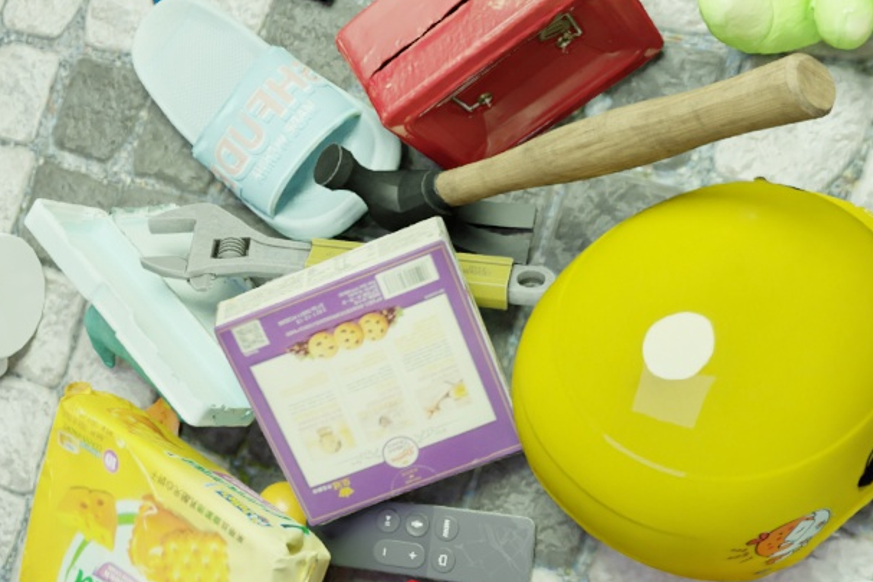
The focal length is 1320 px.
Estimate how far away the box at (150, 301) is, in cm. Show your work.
Edge pixels: (37, 199), (252, 421)
Physical span across the line of sight ≈ 20.2 cm
Span in pixels = √((252 − 37)² + (421 − 199)²) = 309 px
Distance = focal length × physical span / span in pixels = 1320 × 20.2 / 309 = 86.3 cm
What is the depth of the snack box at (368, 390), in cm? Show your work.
Edge pixels: (257, 422), (486, 330)
Physical span across the line of sight ≈ 14.6 cm
Span in pixels = √((486 − 257)² + (422 − 330)²) = 247 px
Distance = focal length × physical span / span in pixels = 1320 × 14.6 / 247 = 78.0 cm
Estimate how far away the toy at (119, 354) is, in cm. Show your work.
Edge pixels: (83, 314), (176, 432)
Physical span across the line of sight ≈ 10.2 cm
Span in pixels = √((176 − 83)² + (432 − 314)²) = 150 px
Distance = focal length × physical span / span in pixels = 1320 × 10.2 / 150 = 89.8 cm
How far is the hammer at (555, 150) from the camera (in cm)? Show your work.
Edge pixels: (317, 183), (834, 81)
Physical span across the line of sight ≈ 28.2 cm
Span in pixels = √((834 − 317)² + (183 − 81)²) = 527 px
Distance = focal length × physical span / span in pixels = 1320 × 28.2 / 527 = 70.6 cm
